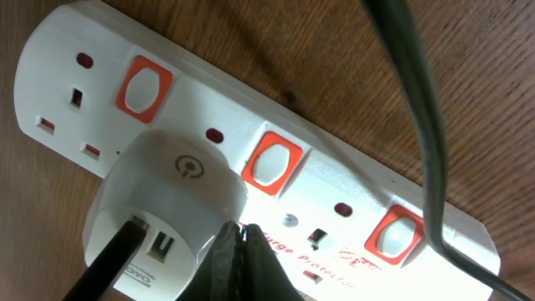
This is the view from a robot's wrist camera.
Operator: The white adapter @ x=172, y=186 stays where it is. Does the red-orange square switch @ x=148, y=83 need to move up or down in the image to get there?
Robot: down
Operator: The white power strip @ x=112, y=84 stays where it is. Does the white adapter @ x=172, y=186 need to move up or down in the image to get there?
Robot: up
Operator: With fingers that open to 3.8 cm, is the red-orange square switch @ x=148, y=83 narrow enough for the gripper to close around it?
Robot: yes
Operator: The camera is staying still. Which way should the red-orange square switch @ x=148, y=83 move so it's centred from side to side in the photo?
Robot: right
